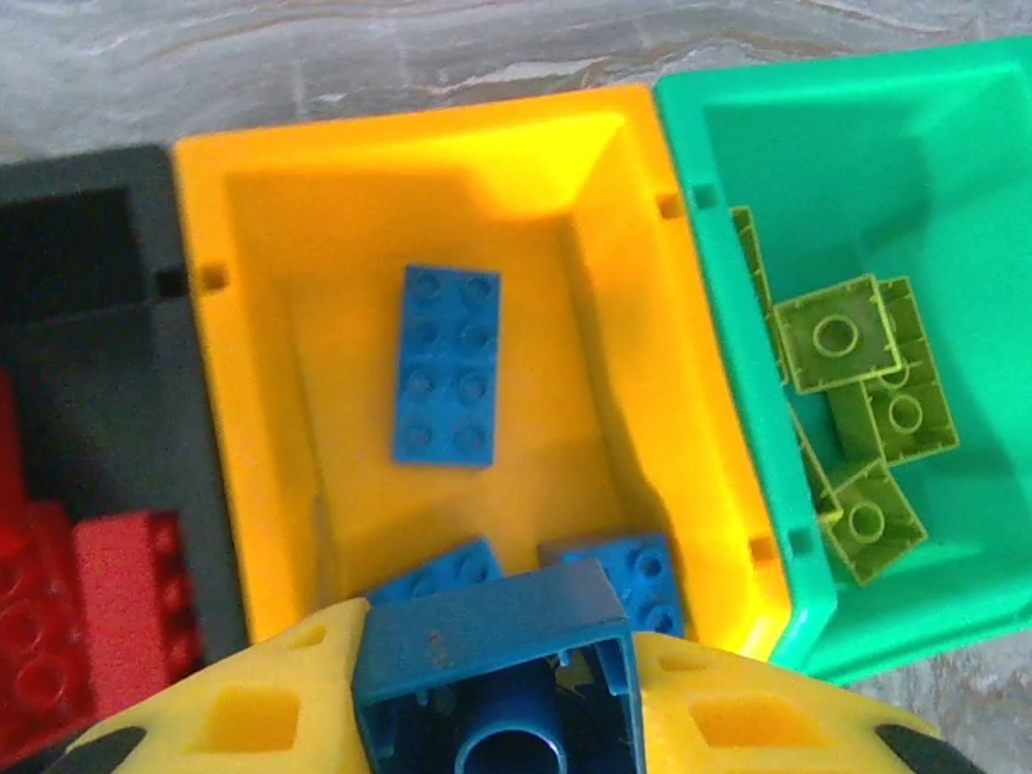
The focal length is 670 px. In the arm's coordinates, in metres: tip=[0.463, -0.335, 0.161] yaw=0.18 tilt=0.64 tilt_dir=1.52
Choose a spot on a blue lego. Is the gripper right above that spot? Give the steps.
Blue lego: at (489, 639)
Where the gripper would land: (506, 659)
Offset right in the picture ≈ -0.005 m
Offset up in the picture ≈ 0.006 m
Picture right, in the arm's axes = (cos(yaw), sin(yaw)) = (cos(0.18), sin(0.18)) = (0.984, 0.179)
Picture up, in the arm's axes = (-sin(yaw), cos(yaw)) = (-0.179, 0.984)
Move = offset right * picture right + offset up * picture up = -0.005 * (0.984, 0.179) + 0.006 * (-0.179, 0.984) = (-0.006, 0.005) m
Goal = tip + move = (0.463, -0.335) + (-0.006, 0.005) = (0.457, -0.330) m
Length of the move = sqrt((-0.006)^2 + 0.005^2) = 0.008 m
Lined up (within 0.02 m)? 0.008 < 0.02, so yes
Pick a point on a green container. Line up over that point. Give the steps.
Green container: at (829, 153)
Where the gripper would land: (506, 659)
Offset right in the picture ≈ 0.119 m
Offset up in the picture ≈ 0.135 m
Picture right, in the arm's axes = (cos(yaw), sin(yaw)) = (cos(0.18), sin(0.18)) = (0.984, 0.179)
Picture up, in the arm's axes = (-sin(yaw), cos(yaw)) = (-0.179, 0.984)
Move = offset right * picture right + offset up * picture up = 0.119 * (0.984, 0.179) + 0.135 * (-0.179, 0.984) = (0.093, 0.154) m
Goal = tip + move = (0.463, -0.335) + (0.093, 0.154) = (0.556, -0.181) m
Length of the move = sqrt(0.093^2 + 0.154^2) = 0.180 m
Already lined up (within 0.02 m)? 0.180 >= 0.02, so no
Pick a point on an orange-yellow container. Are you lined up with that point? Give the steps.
Orange-yellow container: at (338, 170)
Where the gripper would land: (506, 659)
Offset right in the picture ≈ -0.032 m
Offset up in the picture ≈ 0.105 m
Picture right, in the arm's axes = (cos(yaw), sin(yaw)) = (cos(0.18), sin(0.18)) = (0.984, 0.179)
Picture up, in the arm's axes = (-sin(yaw), cos(yaw)) = (-0.179, 0.984)
Move = offset right * picture right + offset up * picture up = -0.032 * (0.984, 0.179) + 0.105 * (-0.179, 0.984) = (-0.050, 0.098) m
Goal = tip + move = (0.463, -0.335) + (-0.050, 0.098) = (0.413, -0.237) m
Length of the move = sqrt((-0.050)^2 + 0.098^2) = 0.110 m
Lined up (within 0.02 m)? 0.110 >= 0.02, so no
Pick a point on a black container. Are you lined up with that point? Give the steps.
Black container: at (65, 189)
Where the gripper would land: (506, 659)
Offset right in the picture ≈ -0.092 m
Offset up in the picture ≈ 0.094 m
Picture right, in the arm's axes = (cos(yaw), sin(yaw)) = (cos(0.18), sin(0.18)) = (0.984, 0.179)
Picture up, in the arm's axes = (-sin(yaw), cos(yaw)) = (-0.179, 0.984)
Move = offset right * picture right + offset up * picture up = -0.092 * (0.984, 0.179) + 0.094 * (-0.179, 0.984) = (-0.107, 0.076) m
Goal = tip + move = (0.463, -0.335) + (-0.107, 0.076) = (0.356, -0.259) m
Length of the move = sqrt((-0.107)^2 + 0.076^2) = 0.131 m
Lined up (within 0.02 m)? 0.131 >= 0.02, so no
